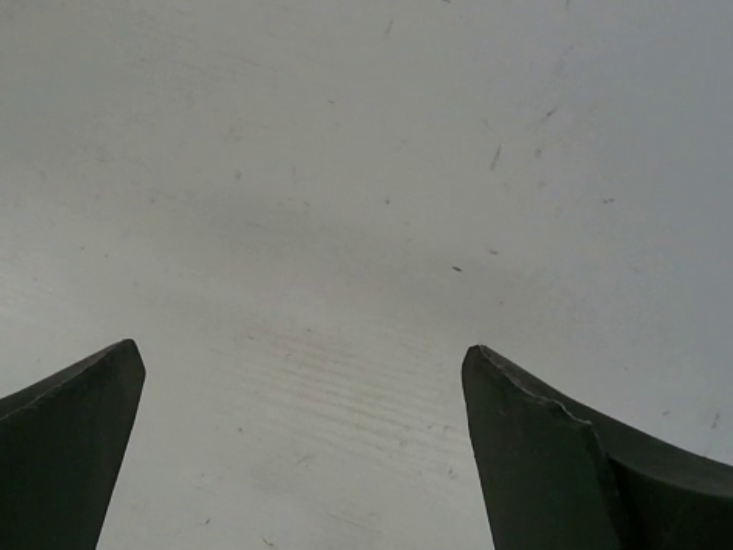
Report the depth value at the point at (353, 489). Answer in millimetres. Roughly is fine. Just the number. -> 276
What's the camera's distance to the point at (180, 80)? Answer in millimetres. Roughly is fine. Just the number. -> 345
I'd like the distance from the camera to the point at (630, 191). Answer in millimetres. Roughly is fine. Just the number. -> 333
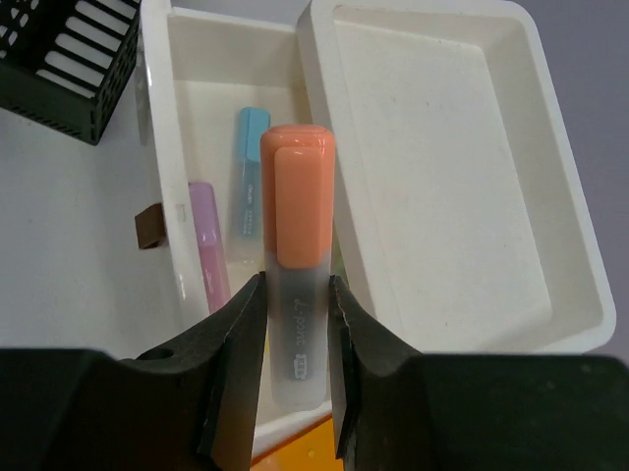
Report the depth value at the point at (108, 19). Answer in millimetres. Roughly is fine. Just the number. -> 418
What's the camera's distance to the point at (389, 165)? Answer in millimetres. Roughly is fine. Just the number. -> 253
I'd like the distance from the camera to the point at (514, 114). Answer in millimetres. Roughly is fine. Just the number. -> 317
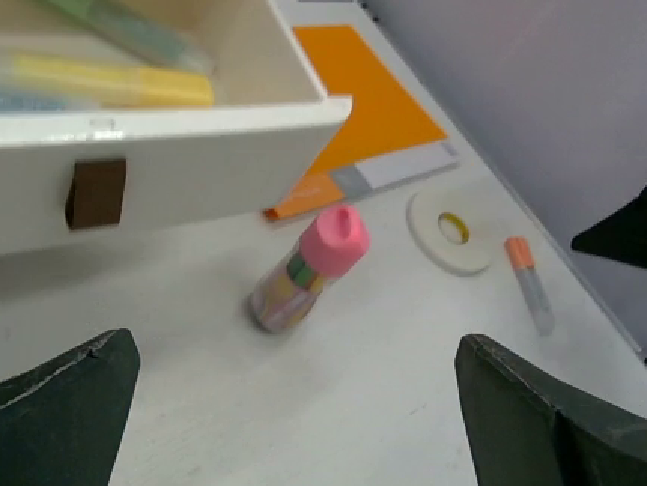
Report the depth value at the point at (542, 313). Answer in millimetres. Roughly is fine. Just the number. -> 658
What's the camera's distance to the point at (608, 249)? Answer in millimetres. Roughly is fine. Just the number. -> 542
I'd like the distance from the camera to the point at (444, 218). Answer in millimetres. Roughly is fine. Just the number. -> 669
